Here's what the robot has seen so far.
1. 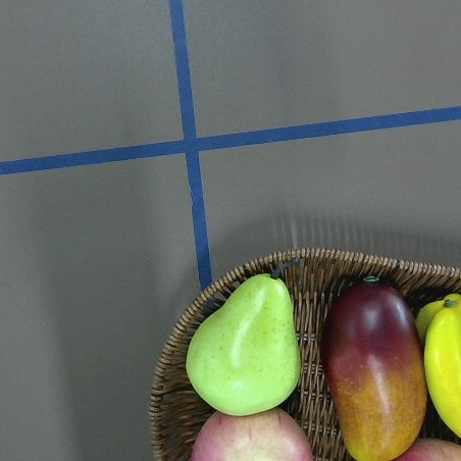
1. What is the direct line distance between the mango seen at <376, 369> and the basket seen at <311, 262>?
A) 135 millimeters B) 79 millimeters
B
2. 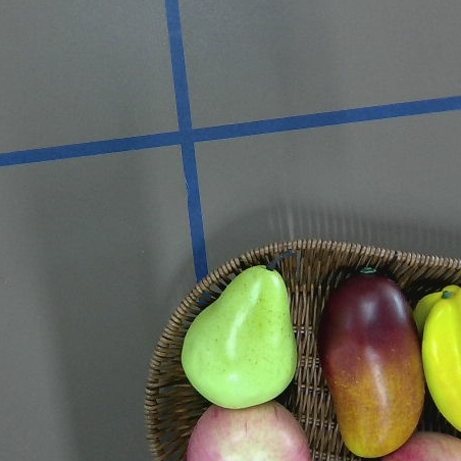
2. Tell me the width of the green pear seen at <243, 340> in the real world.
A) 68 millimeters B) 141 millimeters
A
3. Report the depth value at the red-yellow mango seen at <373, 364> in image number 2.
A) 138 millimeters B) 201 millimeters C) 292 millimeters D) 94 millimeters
C
